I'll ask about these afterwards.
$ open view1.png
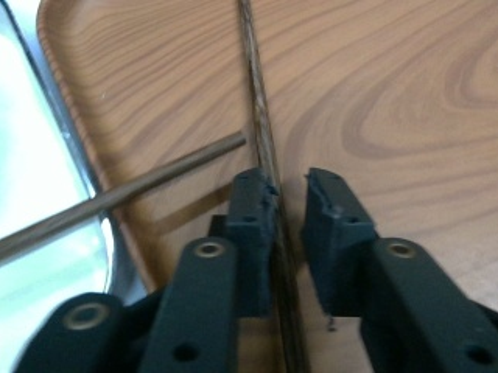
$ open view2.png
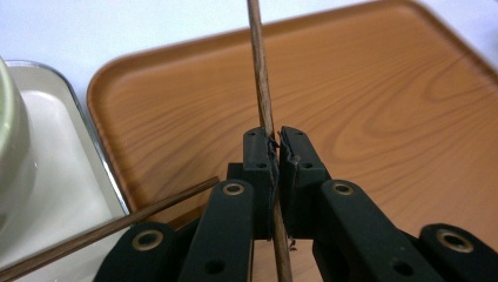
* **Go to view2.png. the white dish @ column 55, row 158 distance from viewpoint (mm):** 141
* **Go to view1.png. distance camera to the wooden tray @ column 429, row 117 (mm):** 124
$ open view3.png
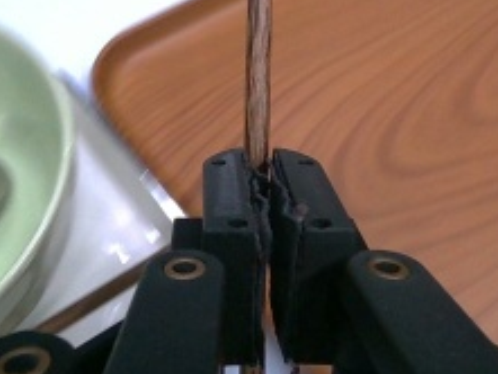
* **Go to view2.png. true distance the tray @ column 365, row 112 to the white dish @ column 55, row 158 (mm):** 221
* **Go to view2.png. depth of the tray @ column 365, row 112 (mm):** 214
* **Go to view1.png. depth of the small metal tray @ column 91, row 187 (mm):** 101
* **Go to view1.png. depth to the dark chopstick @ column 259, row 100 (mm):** 126
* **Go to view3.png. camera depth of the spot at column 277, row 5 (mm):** 248
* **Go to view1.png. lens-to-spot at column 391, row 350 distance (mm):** 63
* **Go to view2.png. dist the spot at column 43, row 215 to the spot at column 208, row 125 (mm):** 101
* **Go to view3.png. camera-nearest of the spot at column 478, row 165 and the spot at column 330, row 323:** spot at column 330, row 323
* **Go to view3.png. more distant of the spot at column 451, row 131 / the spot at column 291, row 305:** spot at column 451, row 131
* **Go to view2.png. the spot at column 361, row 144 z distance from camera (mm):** 197
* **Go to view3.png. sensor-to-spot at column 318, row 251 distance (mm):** 81
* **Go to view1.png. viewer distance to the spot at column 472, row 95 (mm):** 126
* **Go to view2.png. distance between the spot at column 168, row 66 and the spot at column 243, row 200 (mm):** 149
